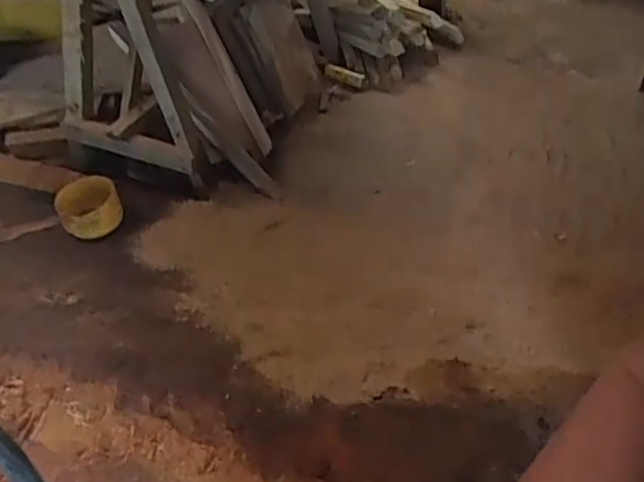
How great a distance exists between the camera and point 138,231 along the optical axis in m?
1.752

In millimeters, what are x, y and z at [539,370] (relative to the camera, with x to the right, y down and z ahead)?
(479, 287, 1418)

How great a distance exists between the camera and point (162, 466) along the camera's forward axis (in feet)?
4.525

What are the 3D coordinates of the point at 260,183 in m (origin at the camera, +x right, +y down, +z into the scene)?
(-0.175, -0.165, 1.881)

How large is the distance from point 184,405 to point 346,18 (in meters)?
1.458

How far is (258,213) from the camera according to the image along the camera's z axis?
5.590 ft

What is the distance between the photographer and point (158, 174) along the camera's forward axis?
1.826 m

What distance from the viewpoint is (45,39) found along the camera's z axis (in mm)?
2114

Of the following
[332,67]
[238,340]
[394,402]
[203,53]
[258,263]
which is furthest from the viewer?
[332,67]

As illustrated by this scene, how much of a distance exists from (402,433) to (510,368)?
330 mm

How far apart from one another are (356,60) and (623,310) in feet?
4.061

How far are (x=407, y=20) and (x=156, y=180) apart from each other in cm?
119.6

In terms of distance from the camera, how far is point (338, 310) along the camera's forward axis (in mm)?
1627

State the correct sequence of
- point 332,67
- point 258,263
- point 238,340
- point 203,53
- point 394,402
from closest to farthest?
1. point 394,402
2. point 238,340
3. point 258,263
4. point 203,53
5. point 332,67

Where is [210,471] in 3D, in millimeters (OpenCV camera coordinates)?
(-228, 472, 1350)

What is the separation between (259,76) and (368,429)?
1196 mm

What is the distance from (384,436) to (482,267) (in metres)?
0.582

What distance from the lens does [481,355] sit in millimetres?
1447

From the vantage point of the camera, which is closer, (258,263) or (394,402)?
(394,402)

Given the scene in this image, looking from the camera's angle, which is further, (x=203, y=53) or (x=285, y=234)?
(x=203, y=53)

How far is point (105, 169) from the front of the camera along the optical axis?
1875 millimetres

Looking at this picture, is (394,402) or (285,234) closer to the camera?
(394,402)

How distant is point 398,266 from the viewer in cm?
159.5
